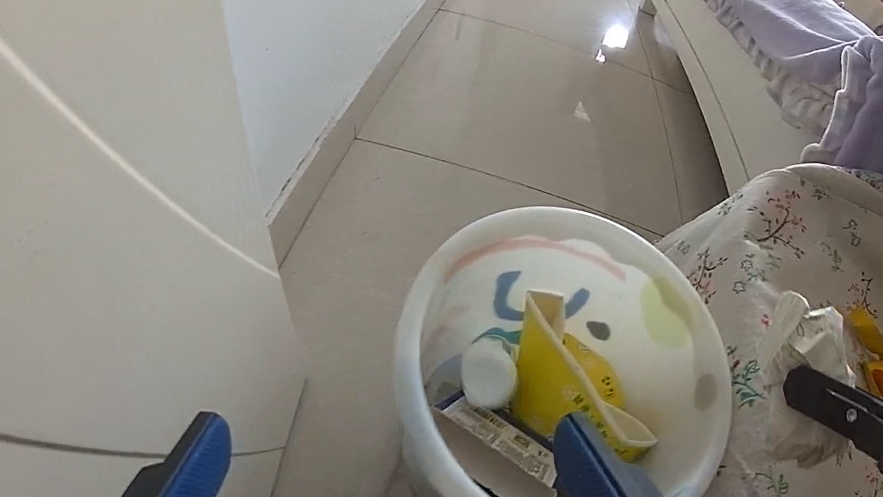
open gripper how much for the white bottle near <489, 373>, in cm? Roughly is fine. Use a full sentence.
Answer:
The real width of the white bottle near <489, 373> is roughly 4 cm.
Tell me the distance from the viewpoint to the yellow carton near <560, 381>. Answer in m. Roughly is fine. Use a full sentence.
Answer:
The yellow carton near <560, 381> appears at a camera distance of 0.26 m.
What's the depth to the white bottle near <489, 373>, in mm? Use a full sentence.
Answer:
From the viewpoint of this photo, the white bottle near <489, 373> is 273 mm away.
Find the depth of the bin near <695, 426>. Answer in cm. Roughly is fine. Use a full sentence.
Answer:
The bin near <695, 426> has a depth from the camera of 21 cm.
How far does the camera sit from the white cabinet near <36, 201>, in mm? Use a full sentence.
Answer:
The camera sees the white cabinet near <36, 201> at a depth of 94 mm.
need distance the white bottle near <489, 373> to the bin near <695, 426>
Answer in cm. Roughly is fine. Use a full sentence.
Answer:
As the crow flies, the white bottle near <489, 373> to the bin near <695, 426> is 13 cm.
